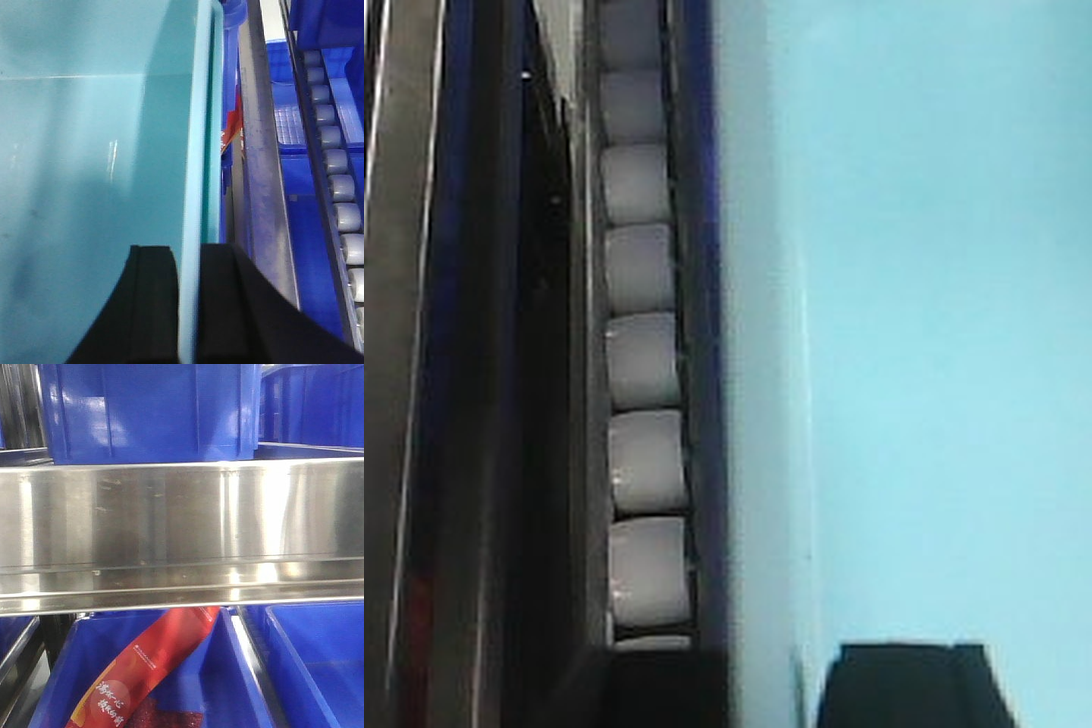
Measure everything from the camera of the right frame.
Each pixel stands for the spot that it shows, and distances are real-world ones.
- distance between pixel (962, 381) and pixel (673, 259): 0.225 meters
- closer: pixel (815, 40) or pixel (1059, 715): Pixel (1059, 715)
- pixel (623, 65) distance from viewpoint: 0.483 meters
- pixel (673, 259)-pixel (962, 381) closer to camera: Pixel (962, 381)
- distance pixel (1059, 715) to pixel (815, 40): 0.124 meters
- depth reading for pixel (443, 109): 0.460 meters
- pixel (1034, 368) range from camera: 0.209 meters
